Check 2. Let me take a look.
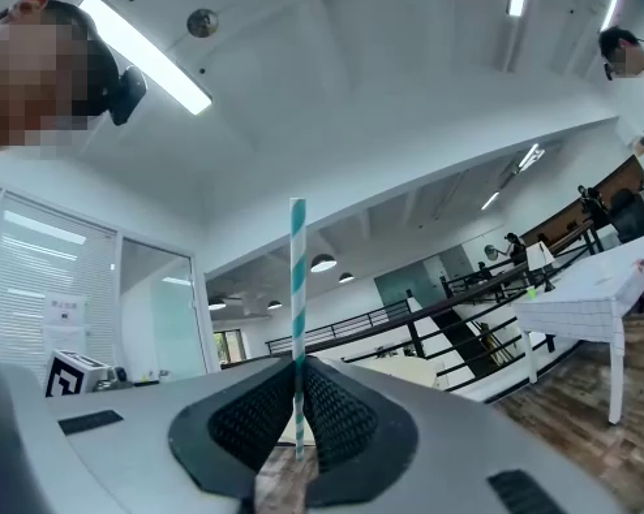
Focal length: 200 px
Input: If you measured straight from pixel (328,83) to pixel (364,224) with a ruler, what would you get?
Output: 4.38 m.
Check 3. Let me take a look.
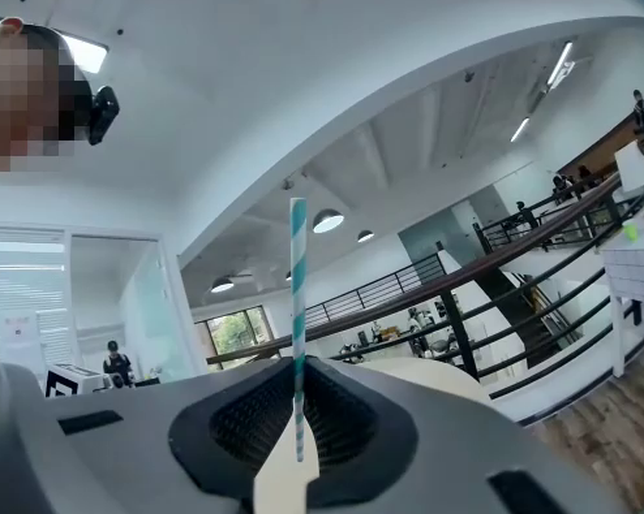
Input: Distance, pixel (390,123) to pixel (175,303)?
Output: 4.51 m.
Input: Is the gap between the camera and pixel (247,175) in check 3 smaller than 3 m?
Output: Yes.
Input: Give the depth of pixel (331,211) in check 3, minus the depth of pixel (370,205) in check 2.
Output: 0.79 m.
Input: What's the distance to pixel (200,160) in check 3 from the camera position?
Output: 1.77 m.
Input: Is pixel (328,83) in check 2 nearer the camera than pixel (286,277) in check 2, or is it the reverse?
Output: Pixel (328,83) in check 2.
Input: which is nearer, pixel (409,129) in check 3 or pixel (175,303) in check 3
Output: Pixel (175,303) in check 3.
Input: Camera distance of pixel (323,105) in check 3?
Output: 1.16 m.
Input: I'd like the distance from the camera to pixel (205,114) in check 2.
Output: 1.69 m.
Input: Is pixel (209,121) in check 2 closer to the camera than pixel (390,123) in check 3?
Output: Yes.
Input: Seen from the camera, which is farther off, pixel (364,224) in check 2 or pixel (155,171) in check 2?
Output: Pixel (364,224) in check 2.
